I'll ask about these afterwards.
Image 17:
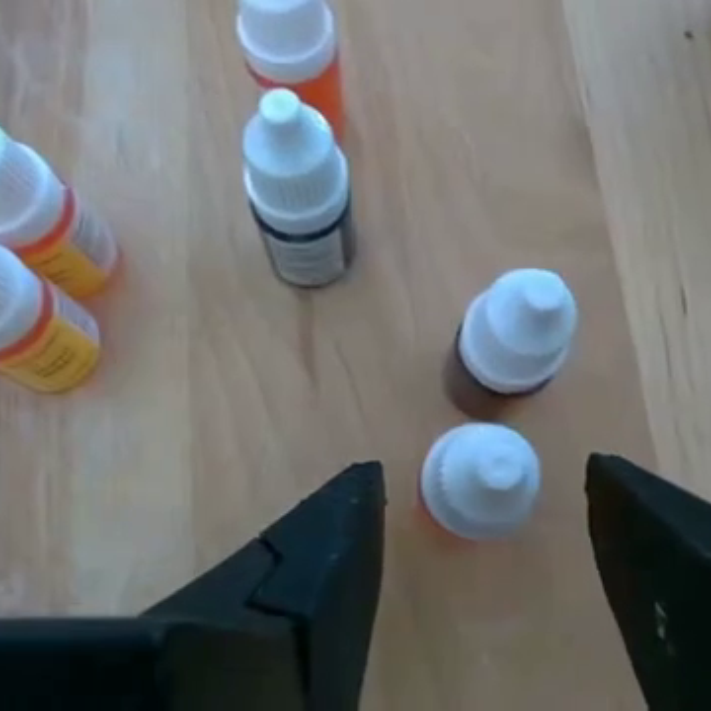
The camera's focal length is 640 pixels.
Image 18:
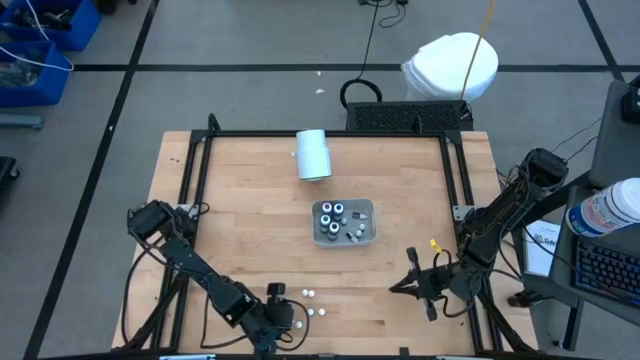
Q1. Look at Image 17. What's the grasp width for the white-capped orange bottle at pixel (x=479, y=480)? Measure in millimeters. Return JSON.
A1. {"value_mm": 22}

